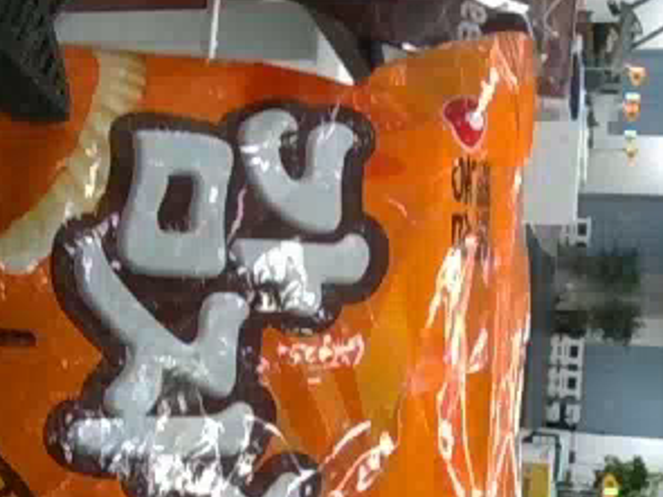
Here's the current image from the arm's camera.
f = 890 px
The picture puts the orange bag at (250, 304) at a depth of 20 centimetres.
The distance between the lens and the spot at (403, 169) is 21 centimetres.
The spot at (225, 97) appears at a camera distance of 20 centimetres.
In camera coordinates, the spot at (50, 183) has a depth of 19 centimetres.
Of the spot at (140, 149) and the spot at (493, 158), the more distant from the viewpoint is the spot at (493, 158).
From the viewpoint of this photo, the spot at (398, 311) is 20 centimetres away.
